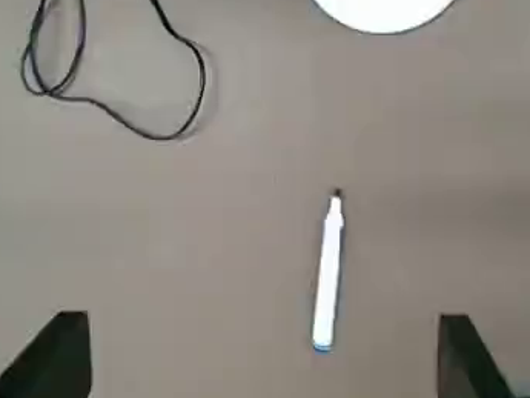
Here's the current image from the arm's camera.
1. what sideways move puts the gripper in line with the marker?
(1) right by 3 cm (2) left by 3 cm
(1)
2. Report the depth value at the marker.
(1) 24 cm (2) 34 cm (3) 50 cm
(3)
